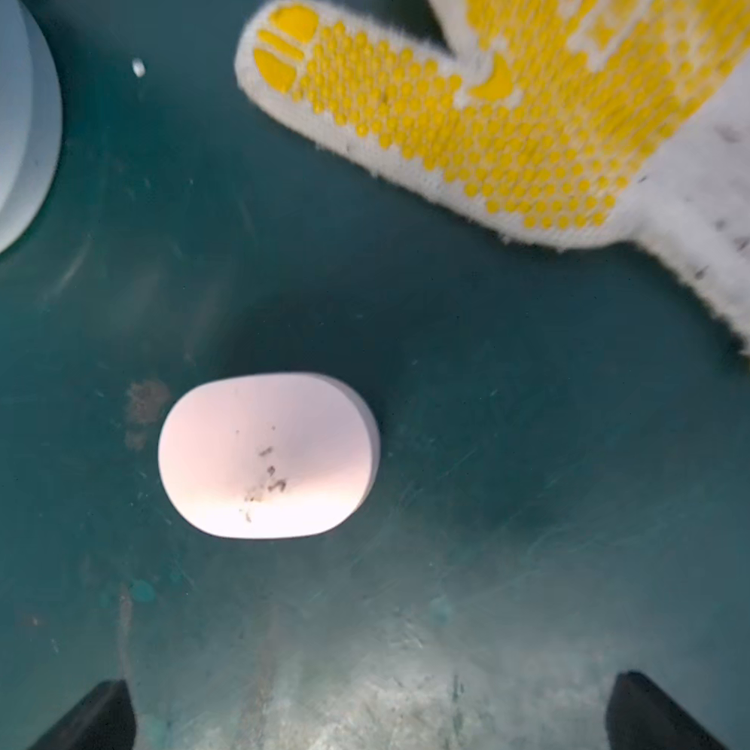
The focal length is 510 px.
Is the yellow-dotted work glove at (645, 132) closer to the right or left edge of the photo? right
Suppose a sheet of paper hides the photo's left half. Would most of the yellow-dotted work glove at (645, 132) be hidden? no
